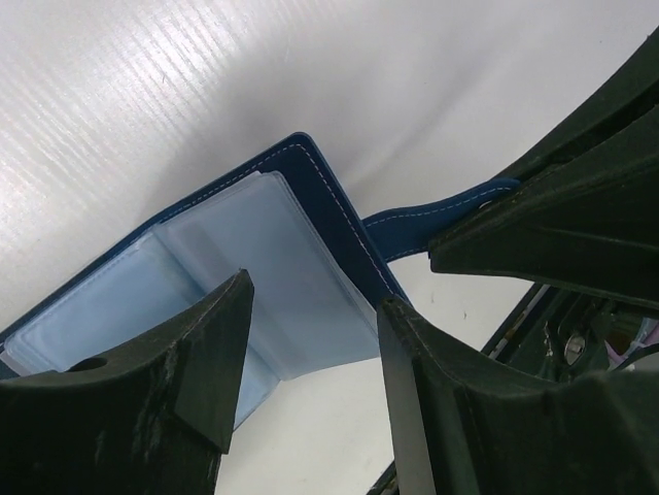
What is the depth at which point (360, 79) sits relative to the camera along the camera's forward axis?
210mm

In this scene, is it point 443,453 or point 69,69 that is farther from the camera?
point 69,69

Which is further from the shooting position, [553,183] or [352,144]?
[352,144]

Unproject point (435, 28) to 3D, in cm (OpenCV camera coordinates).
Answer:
(5.9, -12.9, 23.0)

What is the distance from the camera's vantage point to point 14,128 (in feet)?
0.462

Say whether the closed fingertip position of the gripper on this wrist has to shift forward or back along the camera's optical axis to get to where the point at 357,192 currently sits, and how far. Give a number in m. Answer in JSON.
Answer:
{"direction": "forward", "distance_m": 0.069}

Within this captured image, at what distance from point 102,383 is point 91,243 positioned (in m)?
0.114

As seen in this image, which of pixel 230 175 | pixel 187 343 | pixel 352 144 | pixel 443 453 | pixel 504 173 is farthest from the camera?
pixel 352 144

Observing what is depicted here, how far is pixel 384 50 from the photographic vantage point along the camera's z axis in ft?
0.703

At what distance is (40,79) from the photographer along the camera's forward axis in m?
0.142

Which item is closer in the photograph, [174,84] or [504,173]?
[504,173]

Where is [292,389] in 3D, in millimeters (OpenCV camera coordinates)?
(-21, 73, 215)

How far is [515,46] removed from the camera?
26.7 centimetres

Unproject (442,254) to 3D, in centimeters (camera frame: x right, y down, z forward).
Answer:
(3.8, 0.1, 14.0)

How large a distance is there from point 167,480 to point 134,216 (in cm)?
11.6

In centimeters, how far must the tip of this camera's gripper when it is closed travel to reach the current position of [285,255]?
2.1

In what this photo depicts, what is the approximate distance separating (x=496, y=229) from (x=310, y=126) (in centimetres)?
11.0

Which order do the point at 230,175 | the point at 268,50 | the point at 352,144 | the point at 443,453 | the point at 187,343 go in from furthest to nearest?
the point at 352,144 > the point at 268,50 > the point at 230,175 > the point at 187,343 > the point at 443,453

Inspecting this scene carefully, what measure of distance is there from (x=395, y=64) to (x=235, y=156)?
0.105 meters

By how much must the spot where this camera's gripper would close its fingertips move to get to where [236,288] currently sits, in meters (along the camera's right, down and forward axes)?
(-0.026, -0.007, -0.011)

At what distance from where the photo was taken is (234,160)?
182 mm

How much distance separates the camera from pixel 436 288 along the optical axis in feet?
0.854

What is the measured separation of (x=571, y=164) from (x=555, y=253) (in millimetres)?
31

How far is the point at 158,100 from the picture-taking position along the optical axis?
0.163 metres

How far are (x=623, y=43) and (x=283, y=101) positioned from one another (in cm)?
32.2

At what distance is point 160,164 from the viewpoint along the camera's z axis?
166 mm

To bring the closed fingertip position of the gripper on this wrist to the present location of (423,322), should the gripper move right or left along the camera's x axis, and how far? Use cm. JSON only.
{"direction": "right", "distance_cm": 3.1}
